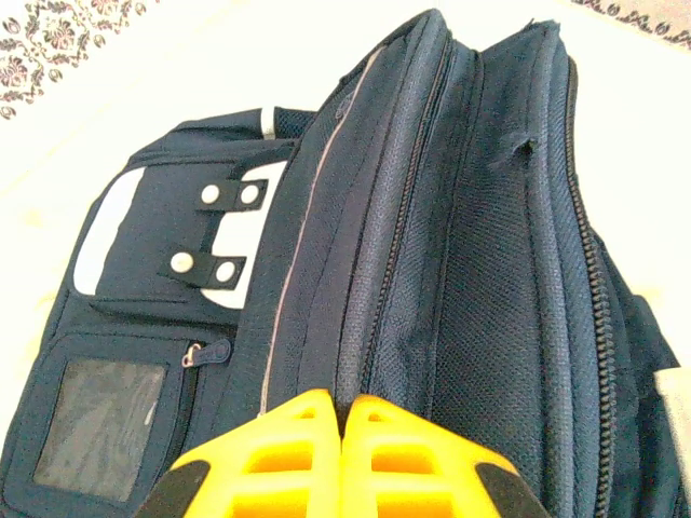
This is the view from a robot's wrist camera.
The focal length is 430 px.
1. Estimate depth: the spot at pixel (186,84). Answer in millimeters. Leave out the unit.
472
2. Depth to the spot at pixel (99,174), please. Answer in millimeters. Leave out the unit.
433
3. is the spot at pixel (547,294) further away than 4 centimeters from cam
Yep.
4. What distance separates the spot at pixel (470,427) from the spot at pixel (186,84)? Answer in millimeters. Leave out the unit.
487
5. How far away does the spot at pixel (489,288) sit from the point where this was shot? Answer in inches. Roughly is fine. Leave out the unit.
4
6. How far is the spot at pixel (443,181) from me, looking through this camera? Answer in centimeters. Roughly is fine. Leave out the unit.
12
